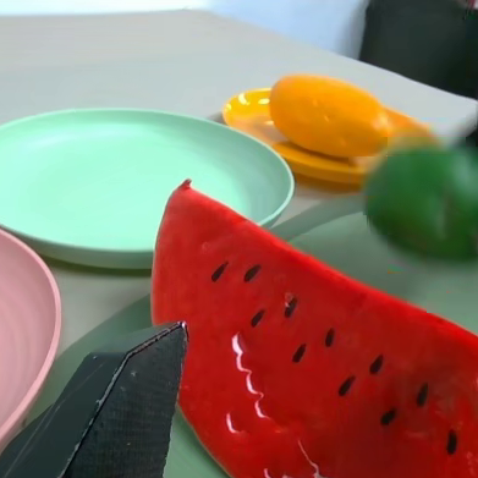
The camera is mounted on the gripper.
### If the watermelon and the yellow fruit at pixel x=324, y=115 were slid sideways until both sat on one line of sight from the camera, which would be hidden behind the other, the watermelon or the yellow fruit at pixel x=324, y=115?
the yellow fruit

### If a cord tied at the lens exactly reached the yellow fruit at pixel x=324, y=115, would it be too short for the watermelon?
no

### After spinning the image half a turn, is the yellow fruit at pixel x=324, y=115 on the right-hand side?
no

